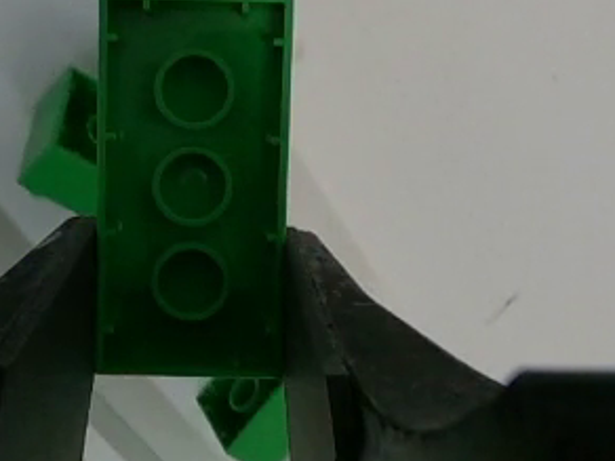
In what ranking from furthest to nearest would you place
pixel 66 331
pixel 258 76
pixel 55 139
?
pixel 55 139
pixel 258 76
pixel 66 331

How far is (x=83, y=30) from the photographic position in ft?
0.746

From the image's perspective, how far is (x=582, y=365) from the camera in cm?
37.3

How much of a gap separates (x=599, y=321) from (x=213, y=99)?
27.5cm

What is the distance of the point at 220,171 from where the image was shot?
0.453 ft

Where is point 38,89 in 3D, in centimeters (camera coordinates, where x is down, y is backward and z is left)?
(-4.0, -22.8, 7.7)

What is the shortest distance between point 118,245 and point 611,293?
0.278m

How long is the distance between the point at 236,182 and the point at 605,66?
0.223 metres

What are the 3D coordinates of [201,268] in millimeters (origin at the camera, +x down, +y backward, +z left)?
(6, -140, 18)

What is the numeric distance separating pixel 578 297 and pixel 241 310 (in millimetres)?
247

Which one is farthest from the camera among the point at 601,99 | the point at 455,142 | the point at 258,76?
the point at 601,99

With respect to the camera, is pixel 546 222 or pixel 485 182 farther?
pixel 546 222

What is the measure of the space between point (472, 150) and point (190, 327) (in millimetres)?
188

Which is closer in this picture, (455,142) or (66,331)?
(66,331)

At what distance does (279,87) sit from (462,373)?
6.8cm

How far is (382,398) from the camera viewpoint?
7.4 cm

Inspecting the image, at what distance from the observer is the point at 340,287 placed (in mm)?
111

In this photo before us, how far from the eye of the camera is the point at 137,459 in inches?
11.46

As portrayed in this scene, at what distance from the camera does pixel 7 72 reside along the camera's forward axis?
0.731 feet

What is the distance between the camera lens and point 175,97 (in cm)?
13.5

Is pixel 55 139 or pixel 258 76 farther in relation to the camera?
pixel 55 139

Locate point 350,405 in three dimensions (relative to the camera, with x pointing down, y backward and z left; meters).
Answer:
(0.016, -0.077, -0.004)

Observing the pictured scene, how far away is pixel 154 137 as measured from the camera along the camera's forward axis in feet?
0.447
